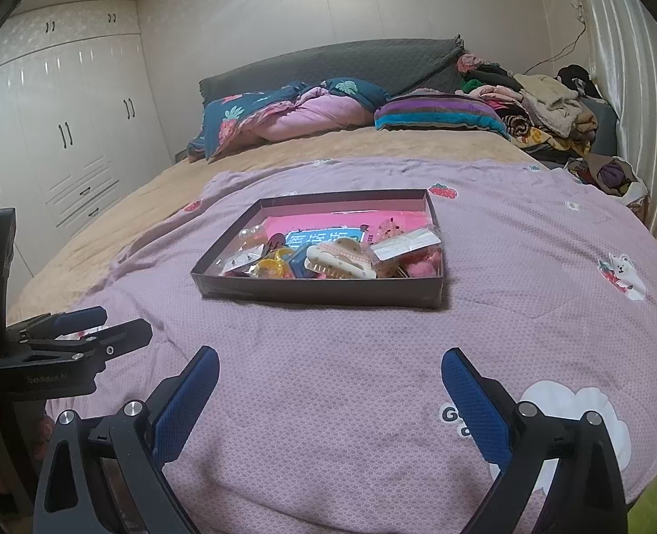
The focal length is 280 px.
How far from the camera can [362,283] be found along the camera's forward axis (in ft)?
0.87

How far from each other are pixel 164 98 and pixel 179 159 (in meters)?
0.80

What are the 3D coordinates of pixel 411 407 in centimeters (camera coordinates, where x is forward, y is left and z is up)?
(18.4, -6.4, -10.7)

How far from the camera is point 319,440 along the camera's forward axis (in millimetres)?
176

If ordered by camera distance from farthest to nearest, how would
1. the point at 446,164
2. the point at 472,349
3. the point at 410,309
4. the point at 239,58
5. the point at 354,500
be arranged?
1. the point at 239,58
2. the point at 446,164
3. the point at 410,309
4. the point at 472,349
5. the point at 354,500

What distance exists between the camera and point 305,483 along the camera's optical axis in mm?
149

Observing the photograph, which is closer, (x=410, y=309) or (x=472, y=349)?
(x=472, y=349)

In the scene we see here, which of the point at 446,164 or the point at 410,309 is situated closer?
the point at 410,309

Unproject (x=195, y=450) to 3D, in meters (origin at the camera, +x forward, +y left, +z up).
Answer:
(0.172, 0.111, -0.151)

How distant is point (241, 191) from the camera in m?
0.65

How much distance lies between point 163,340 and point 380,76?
82.68 inches

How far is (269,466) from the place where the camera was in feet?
0.53

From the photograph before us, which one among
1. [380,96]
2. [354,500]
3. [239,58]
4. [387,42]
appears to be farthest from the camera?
[239,58]

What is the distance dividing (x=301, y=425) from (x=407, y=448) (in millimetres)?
82

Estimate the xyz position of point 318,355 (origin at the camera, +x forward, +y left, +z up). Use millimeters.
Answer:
(240, 9, -79)

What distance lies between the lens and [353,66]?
64.94 inches

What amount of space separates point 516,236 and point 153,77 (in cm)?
329.4

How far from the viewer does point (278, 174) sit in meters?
0.69

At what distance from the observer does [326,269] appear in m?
0.29

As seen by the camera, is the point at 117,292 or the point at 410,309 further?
the point at 117,292

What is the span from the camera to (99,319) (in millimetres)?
190

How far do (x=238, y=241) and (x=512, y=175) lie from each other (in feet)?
2.00

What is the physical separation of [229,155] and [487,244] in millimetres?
1353
